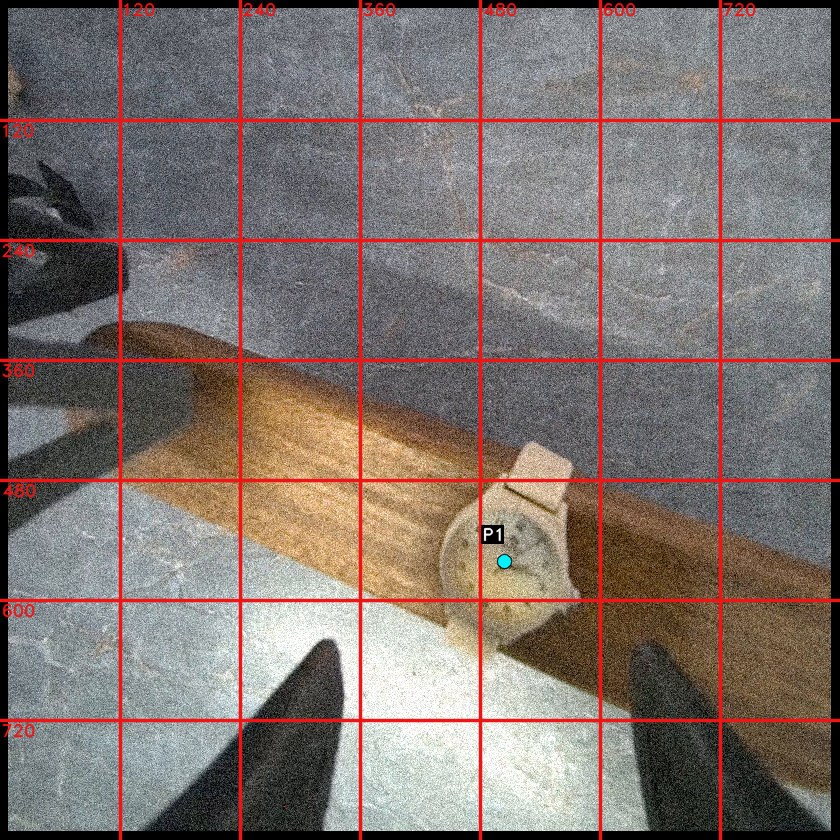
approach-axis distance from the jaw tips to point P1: 2.3 centimeters
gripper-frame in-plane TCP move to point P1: Right: 0.5 centimeters, then up: 0.6 centimeters
